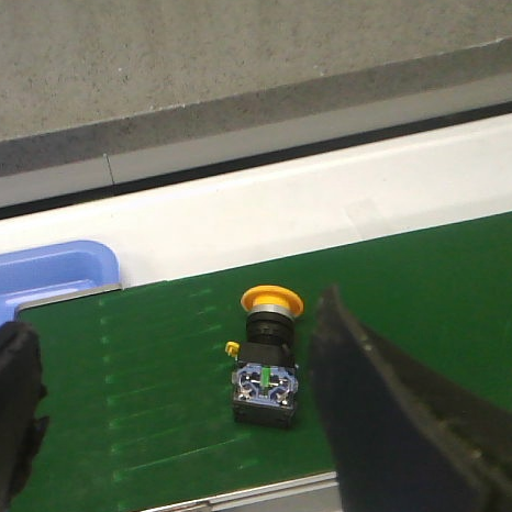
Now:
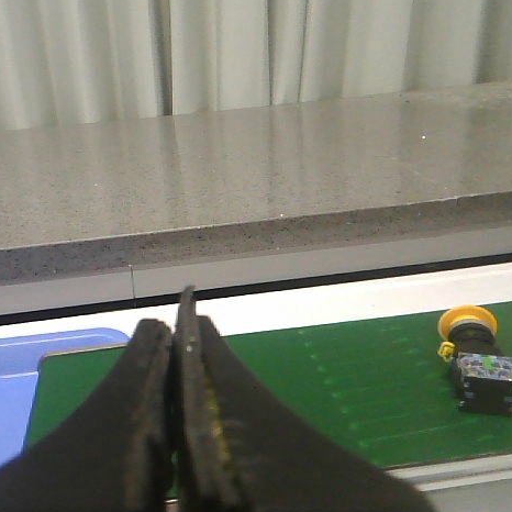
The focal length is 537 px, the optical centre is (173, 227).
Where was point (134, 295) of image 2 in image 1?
[113, 181]
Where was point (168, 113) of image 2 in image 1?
out of view
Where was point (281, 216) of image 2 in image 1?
[285, 83]
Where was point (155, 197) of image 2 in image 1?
[126, 51]
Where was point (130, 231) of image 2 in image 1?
[99, 114]
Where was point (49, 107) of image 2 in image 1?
out of view
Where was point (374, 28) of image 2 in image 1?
out of view
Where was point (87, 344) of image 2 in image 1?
[67, 261]
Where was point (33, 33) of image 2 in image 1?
out of view
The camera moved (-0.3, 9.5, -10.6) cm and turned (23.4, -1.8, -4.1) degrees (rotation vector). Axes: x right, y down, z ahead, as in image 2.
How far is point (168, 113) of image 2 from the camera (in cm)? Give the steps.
Same point in image 1: out of view, so can't triangulate
Estimated depth ≈ 121.6 cm
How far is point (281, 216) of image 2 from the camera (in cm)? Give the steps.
Same point in image 1: (285, 83)
Lens distortion: small
Corrected for the turn = (285, 83) rotated by (-23.4, 1.8, 4.1) degrees = (302, 315)
Parallax in y = 315 - 216 = 99 px
Pixels from centre = 315 - 227 = 88 px
Depth = (focal length * move down - pixels from centre * move ahead) / parallax = (537 * 9.5 - 88 * (-10.6)) / 99 = (5101.5 - (-932.8)) / 99 = 6034.3 / 99 = 61.0 cm
